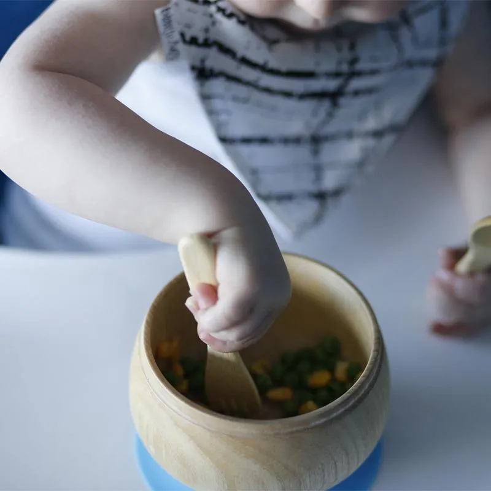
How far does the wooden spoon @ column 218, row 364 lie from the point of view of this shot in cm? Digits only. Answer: 48.2
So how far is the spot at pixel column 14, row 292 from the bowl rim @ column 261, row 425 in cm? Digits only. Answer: 20.6
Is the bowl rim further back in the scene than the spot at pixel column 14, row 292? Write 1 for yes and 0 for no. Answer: 0
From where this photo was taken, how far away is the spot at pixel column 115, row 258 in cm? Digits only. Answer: 59.7
